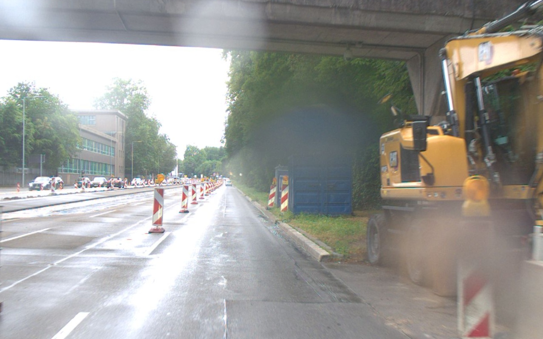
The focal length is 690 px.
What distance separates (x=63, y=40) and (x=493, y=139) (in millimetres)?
10947

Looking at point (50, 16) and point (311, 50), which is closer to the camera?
point (50, 16)

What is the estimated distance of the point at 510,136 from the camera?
444 inches

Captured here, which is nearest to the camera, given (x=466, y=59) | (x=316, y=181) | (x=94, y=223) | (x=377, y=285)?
(x=377, y=285)

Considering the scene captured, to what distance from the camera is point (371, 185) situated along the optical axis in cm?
3142

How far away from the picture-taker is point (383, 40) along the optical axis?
1606 cm

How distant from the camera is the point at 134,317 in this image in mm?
7677

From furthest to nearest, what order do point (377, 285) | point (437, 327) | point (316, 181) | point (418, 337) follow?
point (316, 181) → point (377, 285) → point (437, 327) → point (418, 337)

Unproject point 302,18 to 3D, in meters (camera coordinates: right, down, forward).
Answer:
(0.66, -3.09, 14.77)

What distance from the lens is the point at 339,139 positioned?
3799 cm

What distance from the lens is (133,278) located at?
35.1 feet

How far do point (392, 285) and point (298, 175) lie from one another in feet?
54.0

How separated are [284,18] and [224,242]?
18.8ft

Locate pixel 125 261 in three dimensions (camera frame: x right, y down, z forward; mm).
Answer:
(-2768, 1663, 12913)

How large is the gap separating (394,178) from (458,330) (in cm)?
519

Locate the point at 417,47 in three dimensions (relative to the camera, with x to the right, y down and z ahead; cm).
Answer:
(350, -279, 1668)

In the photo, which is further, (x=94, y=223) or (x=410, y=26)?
(x=94, y=223)

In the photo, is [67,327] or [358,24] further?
[358,24]

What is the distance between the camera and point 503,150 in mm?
11623

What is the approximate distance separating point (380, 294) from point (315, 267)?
10.3 feet

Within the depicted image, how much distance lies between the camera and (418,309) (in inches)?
349

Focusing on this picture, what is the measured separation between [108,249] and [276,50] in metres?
6.57

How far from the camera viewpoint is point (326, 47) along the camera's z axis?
16802 mm
